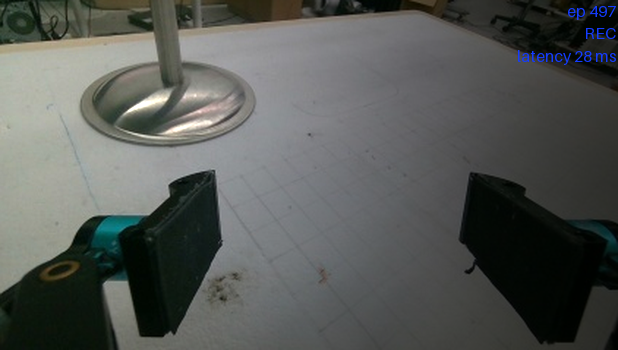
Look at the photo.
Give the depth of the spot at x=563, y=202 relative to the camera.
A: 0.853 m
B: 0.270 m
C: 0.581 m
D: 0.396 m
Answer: B
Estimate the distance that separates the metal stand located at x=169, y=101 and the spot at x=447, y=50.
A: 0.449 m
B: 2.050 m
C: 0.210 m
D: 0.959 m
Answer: A
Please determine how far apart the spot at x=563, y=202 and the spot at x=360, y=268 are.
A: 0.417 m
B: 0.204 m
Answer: B
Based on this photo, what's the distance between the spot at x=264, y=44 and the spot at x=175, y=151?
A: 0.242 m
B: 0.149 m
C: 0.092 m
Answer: A
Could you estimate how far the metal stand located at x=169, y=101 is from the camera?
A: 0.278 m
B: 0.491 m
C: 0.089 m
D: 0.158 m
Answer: A
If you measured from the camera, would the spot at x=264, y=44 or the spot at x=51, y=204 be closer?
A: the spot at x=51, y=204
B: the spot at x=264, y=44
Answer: A
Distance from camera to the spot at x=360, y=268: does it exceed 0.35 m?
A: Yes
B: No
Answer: B
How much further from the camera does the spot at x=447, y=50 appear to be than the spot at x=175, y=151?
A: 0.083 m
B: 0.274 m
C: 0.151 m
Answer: B
